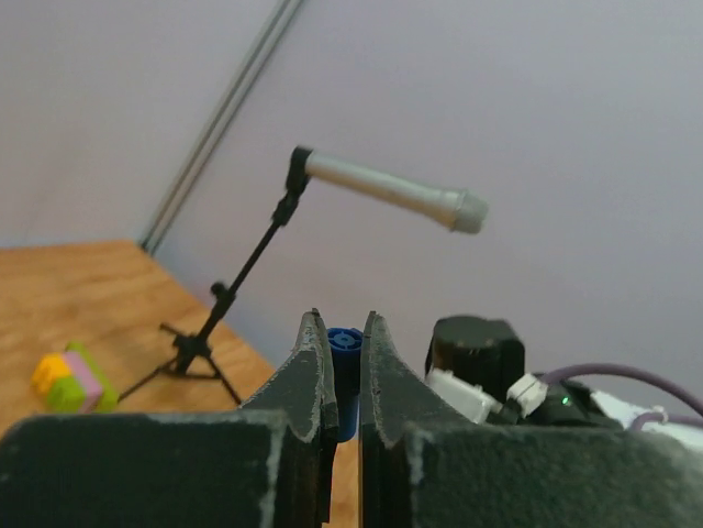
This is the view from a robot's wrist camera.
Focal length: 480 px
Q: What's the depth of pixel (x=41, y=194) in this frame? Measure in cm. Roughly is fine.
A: approx. 67 cm
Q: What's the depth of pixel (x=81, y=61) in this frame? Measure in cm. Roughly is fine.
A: approx. 59 cm
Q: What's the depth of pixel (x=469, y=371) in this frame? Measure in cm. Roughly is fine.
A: approx. 36 cm
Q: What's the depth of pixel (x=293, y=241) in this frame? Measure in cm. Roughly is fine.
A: approx. 86 cm
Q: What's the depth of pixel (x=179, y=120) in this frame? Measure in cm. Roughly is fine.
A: approx. 81 cm
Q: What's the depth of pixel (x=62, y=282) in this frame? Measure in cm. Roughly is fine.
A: approx. 68 cm
